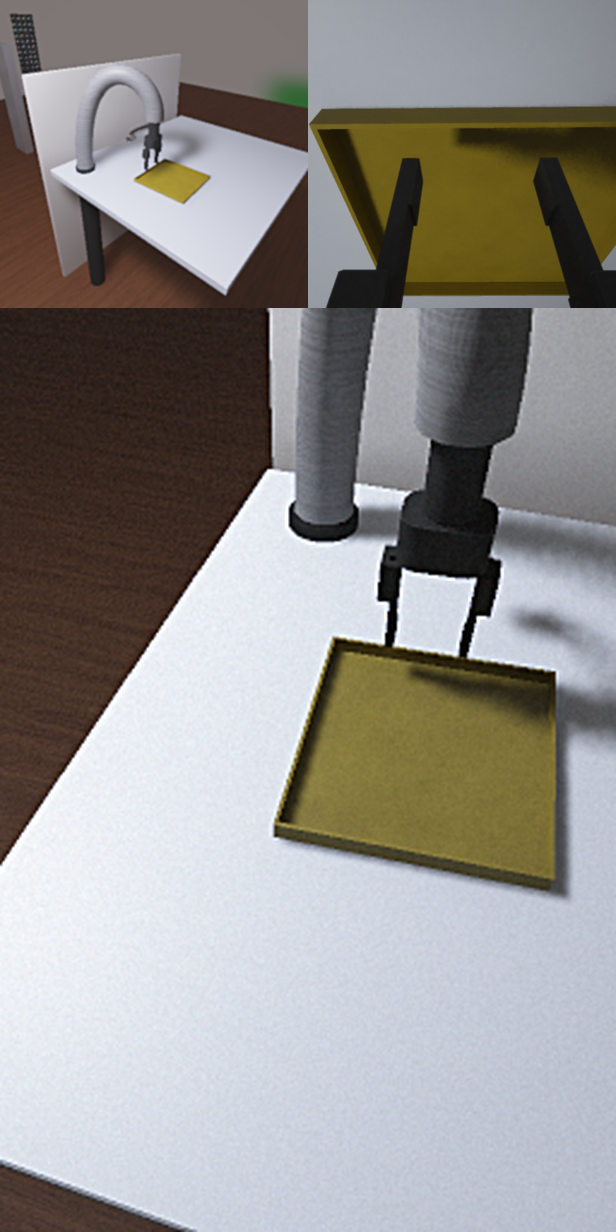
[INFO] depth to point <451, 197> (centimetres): 20.8
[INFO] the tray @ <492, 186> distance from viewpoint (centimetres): 20.0
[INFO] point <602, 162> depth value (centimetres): 18.5
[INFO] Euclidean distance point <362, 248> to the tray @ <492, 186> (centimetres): 16.4
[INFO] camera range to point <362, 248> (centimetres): 26.3
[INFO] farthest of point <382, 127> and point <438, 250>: point <438, 250>
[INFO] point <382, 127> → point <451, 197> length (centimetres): 9.0
